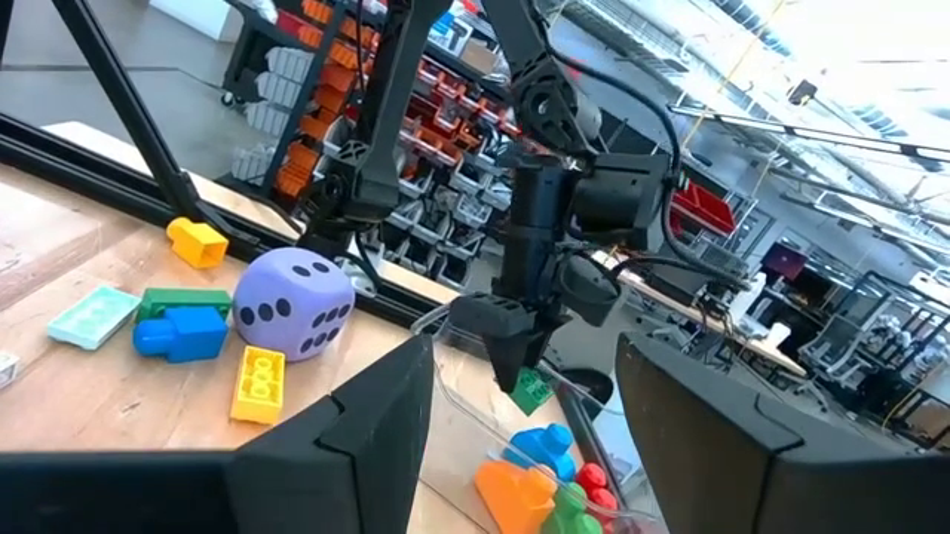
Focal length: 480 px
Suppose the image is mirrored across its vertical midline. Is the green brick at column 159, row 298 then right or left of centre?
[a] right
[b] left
a

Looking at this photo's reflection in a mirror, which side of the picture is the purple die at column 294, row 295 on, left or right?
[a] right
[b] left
a

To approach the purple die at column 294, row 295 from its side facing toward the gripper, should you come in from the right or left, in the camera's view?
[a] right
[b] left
a

